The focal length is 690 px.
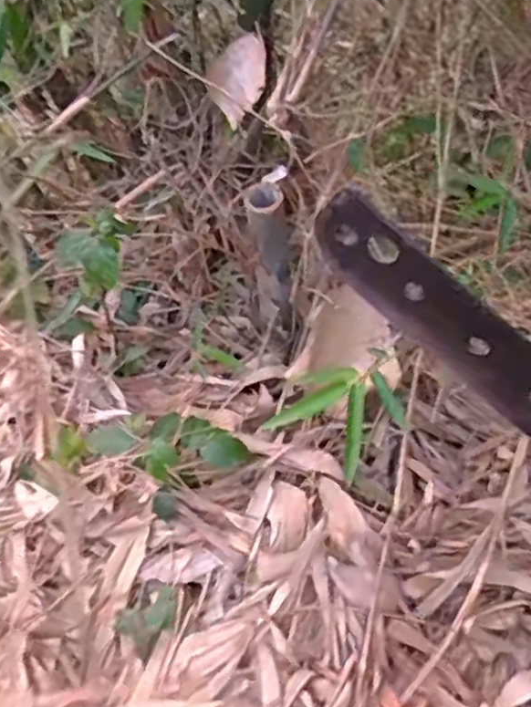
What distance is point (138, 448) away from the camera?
1367 mm

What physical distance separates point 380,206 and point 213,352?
532 mm

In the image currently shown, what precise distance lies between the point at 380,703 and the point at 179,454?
1.785 feet

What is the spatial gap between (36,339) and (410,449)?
0.97 metres

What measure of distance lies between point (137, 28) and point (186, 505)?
3.322 ft

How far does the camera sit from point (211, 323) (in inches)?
69.15

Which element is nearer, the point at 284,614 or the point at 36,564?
the point at 284,614

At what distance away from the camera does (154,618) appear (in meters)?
1.30

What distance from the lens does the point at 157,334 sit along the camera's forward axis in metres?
1.82

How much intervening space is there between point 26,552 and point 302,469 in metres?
0.56

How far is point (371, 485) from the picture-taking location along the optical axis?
1547mm

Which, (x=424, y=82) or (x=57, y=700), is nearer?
(x=57, y=700)

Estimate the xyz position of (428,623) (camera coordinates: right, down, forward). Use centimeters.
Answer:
(29.1, 47.3, 130.7)

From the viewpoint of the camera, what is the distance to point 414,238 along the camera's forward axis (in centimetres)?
146.5

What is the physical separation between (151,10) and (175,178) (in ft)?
1.24

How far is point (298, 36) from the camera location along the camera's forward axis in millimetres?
1467

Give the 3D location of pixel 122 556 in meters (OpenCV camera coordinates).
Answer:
(-0.266, 0.371, 1.360)

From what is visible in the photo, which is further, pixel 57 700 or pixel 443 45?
pixel 443 45

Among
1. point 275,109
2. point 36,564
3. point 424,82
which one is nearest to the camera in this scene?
point 275,109

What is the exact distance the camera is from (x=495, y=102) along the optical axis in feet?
5.04

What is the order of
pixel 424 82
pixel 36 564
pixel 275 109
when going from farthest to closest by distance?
pixel 424 82 → pixel 36 564 → pixel 275 109

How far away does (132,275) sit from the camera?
1.80 m

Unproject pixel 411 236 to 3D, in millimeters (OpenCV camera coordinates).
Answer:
(312, -251, 1449)
